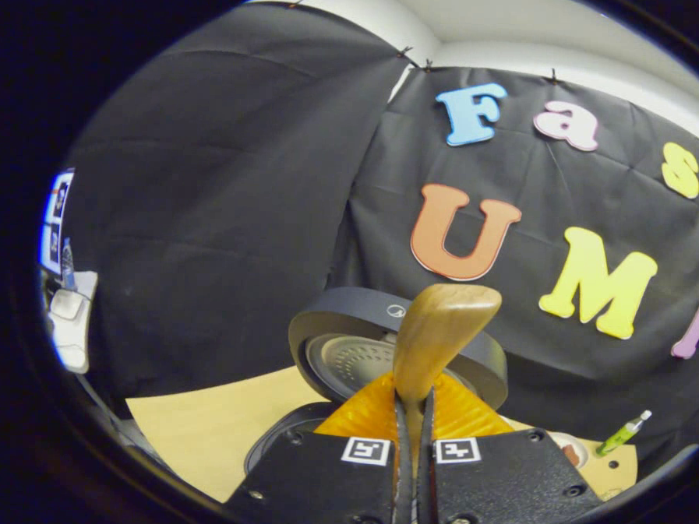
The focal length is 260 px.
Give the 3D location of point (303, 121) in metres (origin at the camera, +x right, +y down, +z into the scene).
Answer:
(-0.207, -0.584, 0.789)

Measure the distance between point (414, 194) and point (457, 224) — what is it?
169 mm

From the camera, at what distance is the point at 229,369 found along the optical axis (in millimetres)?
1014

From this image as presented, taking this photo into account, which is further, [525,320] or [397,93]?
[397,93]

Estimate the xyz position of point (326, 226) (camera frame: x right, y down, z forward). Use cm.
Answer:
(-7.6, -12.8, 80.9)

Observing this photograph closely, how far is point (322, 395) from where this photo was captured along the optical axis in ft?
0.960

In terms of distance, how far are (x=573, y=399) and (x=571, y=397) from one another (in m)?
0.011

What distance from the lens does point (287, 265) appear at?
34.29 inches

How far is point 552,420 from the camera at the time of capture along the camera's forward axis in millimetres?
451

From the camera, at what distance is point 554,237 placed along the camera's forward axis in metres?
0.542

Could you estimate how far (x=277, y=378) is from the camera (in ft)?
1.772

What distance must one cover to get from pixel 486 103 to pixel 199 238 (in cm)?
116.9

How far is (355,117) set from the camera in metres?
0.729

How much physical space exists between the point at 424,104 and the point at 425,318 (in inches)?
36.74

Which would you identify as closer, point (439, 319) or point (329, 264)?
point (439, 319)

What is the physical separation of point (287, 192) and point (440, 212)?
0.523 metres

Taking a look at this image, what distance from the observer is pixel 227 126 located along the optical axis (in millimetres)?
736

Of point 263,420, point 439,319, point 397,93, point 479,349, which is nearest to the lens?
point 439,319

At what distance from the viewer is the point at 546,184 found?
1.777ft

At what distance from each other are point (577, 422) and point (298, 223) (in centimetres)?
125.9

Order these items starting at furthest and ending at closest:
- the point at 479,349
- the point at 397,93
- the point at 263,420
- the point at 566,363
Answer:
the point at 397,93 → the point at 566,363 → the point at 263,420 → the point at 479,349

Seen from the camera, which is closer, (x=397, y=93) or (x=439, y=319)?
(x=439, y=319)

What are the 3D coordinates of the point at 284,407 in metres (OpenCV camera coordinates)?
(-0.158, 0.333, 0.427)
